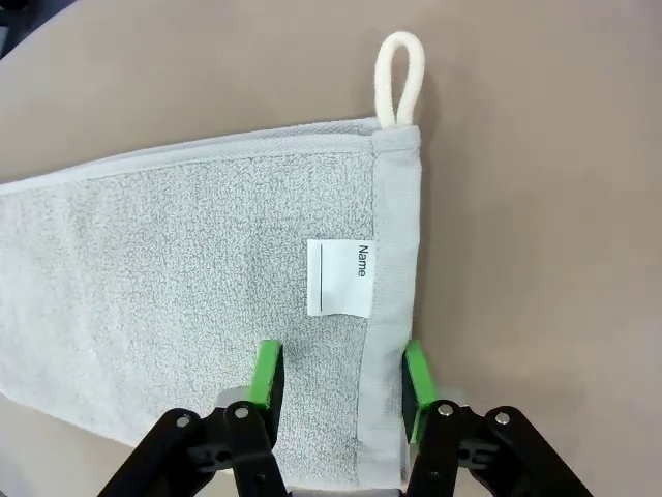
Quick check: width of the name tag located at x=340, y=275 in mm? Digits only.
26

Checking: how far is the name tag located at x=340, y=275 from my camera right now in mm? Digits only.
147

